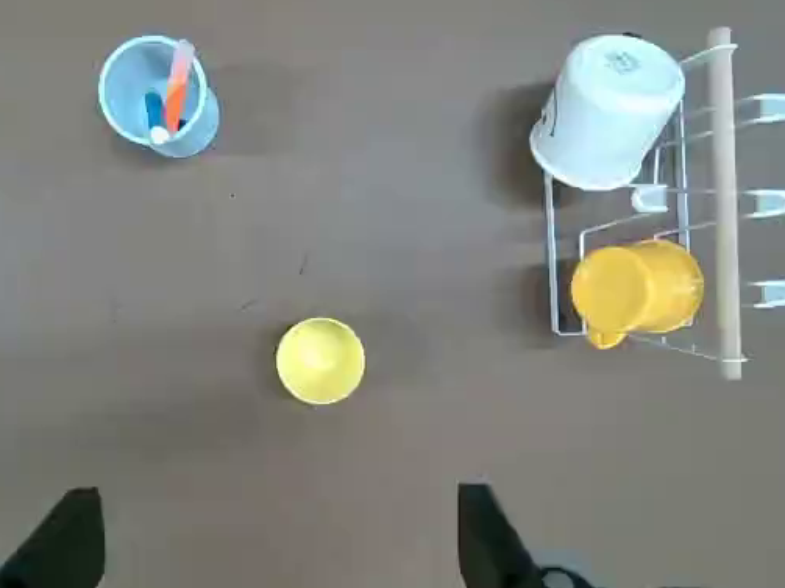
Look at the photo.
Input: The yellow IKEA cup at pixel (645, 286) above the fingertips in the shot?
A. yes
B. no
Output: A.
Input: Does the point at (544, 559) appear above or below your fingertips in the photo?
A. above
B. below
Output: B.
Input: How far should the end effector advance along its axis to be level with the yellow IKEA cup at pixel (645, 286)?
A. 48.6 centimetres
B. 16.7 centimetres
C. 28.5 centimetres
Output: C.
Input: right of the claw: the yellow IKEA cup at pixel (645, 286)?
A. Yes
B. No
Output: A.
